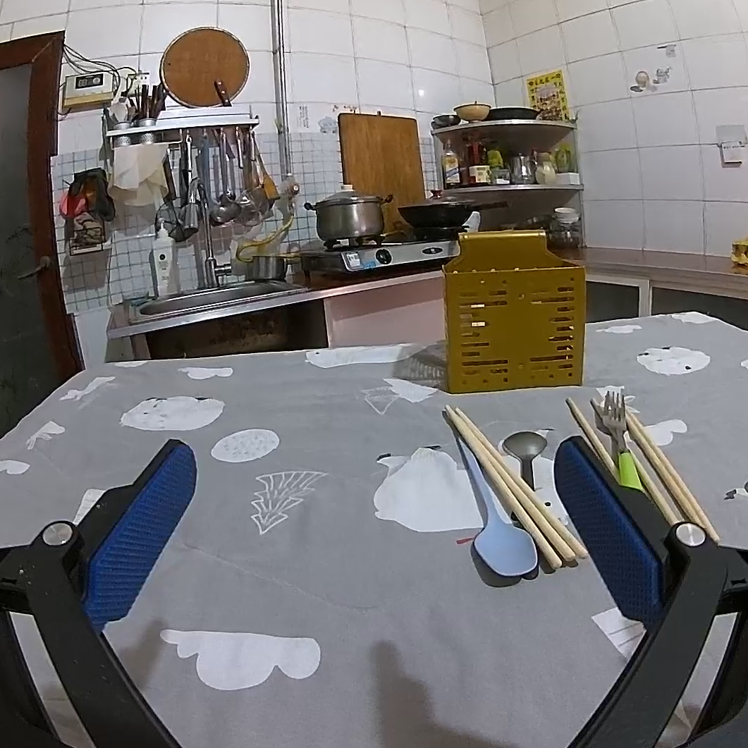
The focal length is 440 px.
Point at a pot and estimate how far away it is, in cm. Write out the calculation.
Location: (348, 218)
Edge pixels: (316, 227), (382, 209)
Size in the image = √((382 - 316)² + (227 - 209)²) = 68 px
True size ≈ 24.7 cm
Distance = focal length · true size / size in the image = 440 · 24.7 / 68 = 159.8 cm
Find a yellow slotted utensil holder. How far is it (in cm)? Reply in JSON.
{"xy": [515, 322], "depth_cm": 43.7}
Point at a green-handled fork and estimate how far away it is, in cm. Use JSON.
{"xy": [616, 430], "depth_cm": 32.3}
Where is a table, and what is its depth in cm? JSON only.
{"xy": [302, 578], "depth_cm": 21.0}
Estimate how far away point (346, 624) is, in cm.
17.6
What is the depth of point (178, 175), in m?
1.453
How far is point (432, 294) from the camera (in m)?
1.538
